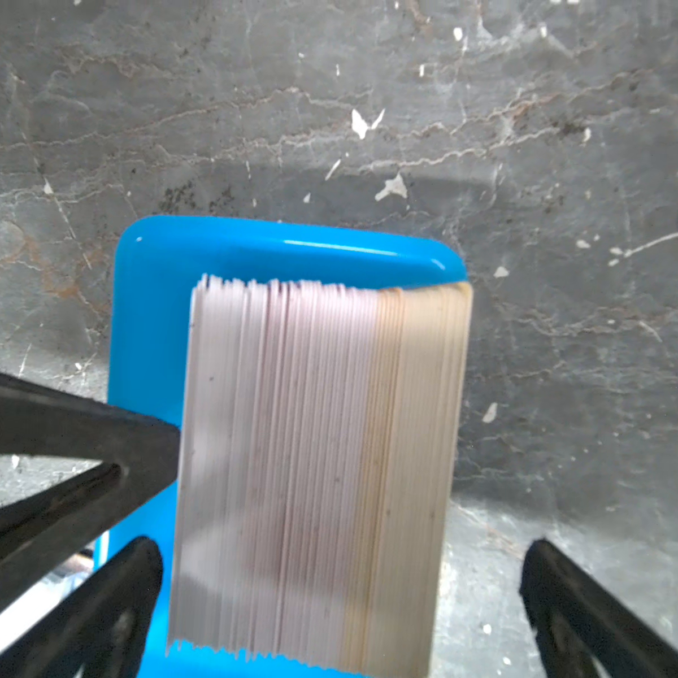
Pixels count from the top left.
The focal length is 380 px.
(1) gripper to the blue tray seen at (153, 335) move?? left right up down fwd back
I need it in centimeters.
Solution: 5.6 cm left; 4.1 cm up; 3.4 cm forward
